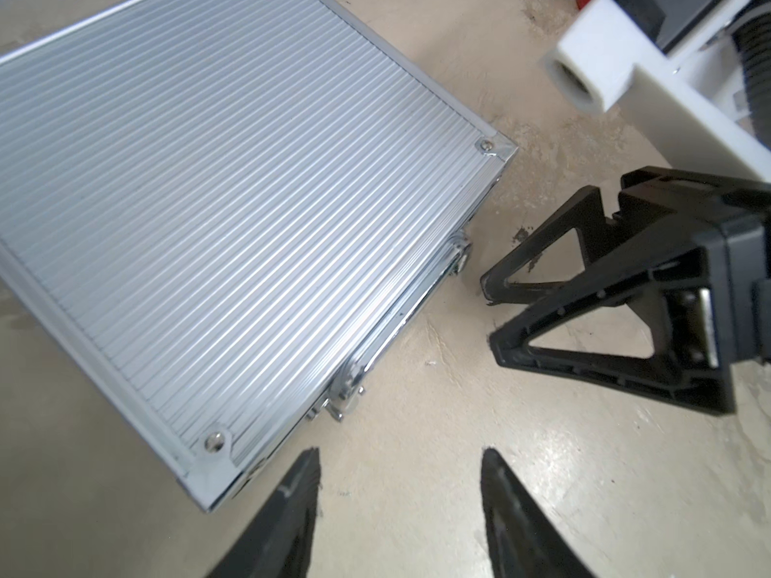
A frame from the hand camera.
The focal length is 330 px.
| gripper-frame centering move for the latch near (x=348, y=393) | 0.025 m left; 0.022 m down |
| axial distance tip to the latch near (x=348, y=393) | 0.048 m |
